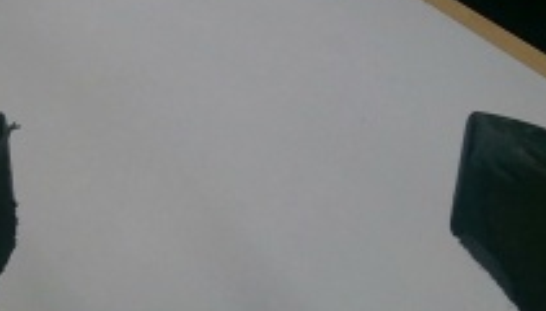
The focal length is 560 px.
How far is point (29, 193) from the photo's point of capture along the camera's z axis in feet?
0.638

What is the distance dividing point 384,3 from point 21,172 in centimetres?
30.8

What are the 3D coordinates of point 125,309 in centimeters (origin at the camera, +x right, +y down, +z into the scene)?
(-4.7, 4.9, 17.9)

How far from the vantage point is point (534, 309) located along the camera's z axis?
0.088 m

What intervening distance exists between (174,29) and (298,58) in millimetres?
74

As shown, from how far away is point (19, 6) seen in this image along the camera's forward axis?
0.270 meters

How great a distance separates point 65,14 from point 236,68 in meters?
0.095

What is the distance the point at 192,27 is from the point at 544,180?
0.255m

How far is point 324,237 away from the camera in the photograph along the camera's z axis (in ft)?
0.768

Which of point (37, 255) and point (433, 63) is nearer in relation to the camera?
point (37, 255)

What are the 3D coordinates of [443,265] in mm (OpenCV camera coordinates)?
(68, 44, 247)

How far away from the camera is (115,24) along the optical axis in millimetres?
288

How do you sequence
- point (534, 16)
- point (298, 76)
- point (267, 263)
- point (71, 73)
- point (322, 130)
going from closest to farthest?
point (267, 263)
point (71, 73)
point (322, 130)
point (298, 76)
point (534, 16)

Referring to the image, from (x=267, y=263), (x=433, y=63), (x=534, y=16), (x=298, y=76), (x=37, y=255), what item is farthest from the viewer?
(x=534, y=16)

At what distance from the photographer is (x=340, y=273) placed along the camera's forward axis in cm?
22.3

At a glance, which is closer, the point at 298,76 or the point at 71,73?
the point at 71,73

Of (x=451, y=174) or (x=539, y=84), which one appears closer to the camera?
(x=451, y=174)

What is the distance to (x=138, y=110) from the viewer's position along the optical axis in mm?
247

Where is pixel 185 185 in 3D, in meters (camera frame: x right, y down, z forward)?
(-0.036, 0.012, 0.225)

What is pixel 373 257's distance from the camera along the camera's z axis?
0.236m

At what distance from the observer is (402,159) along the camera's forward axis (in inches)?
11.43

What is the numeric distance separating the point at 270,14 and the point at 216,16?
4.1 cm

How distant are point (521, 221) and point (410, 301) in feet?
0.479
